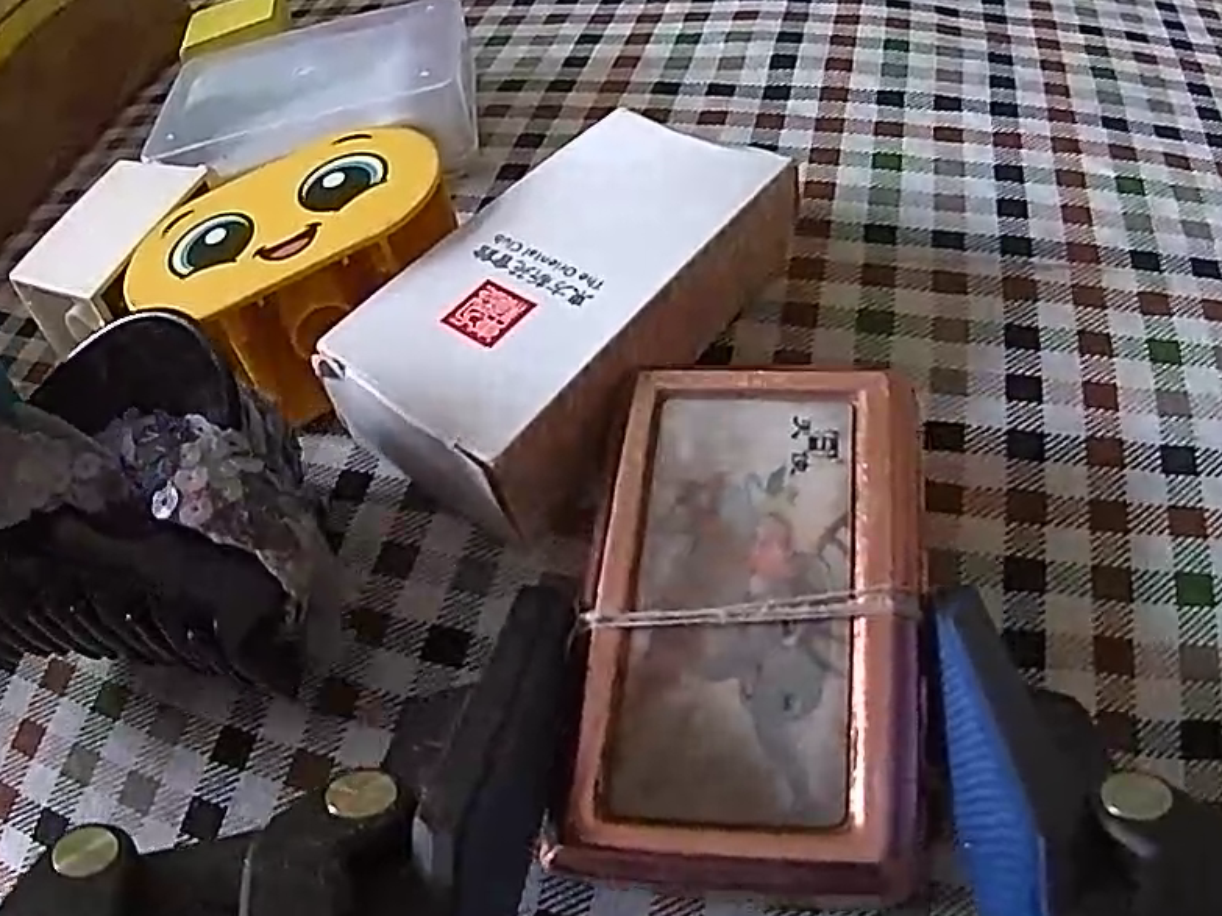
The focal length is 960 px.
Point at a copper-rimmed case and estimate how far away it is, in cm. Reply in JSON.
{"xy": [749, 757], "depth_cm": 9.9}
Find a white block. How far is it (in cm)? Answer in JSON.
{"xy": [66, 278], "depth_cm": 14.7}
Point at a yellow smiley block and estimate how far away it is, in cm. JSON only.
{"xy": [281, 250], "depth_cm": 14.5}
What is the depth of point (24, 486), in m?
0.098
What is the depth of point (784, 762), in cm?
9.9
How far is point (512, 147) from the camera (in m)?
0.214
